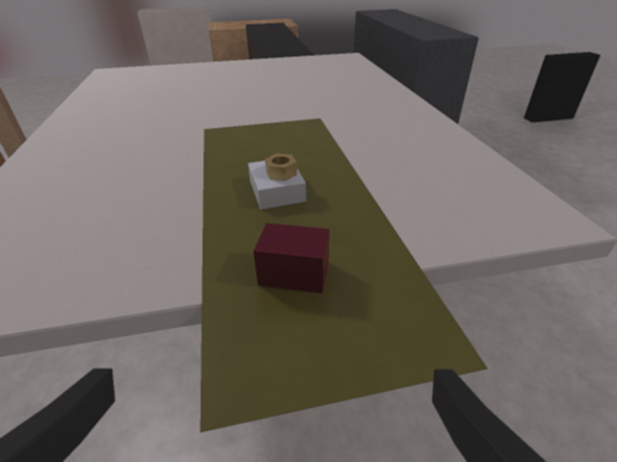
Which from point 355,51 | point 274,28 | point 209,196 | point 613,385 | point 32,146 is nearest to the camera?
point 209,196

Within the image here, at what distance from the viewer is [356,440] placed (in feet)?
3.539

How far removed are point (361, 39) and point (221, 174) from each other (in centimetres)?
178.4

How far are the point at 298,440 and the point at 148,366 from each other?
1.877 ft

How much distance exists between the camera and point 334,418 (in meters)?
1.130

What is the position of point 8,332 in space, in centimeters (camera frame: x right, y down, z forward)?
(-27.9, 9.5, 34.7)

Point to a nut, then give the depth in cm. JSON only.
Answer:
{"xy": [281, 170], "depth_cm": 49.3}

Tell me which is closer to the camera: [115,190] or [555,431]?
[115,190]

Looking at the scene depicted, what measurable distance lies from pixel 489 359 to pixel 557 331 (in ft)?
1.034

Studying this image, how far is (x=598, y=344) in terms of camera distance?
1.326 meters

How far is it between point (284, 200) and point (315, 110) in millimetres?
376

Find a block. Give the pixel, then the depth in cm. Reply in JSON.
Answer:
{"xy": [292, 257], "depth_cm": 35.7}

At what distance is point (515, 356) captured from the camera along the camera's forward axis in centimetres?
129.0

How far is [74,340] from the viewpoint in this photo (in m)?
0.364

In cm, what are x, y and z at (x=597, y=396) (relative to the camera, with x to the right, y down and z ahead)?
(90.8, 52.0, 117.4)

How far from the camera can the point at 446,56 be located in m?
1.455

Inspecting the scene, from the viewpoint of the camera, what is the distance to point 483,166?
1.949 feet

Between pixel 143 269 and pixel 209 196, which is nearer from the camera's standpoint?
pixel 143 269

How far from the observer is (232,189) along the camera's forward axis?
54.6 cm
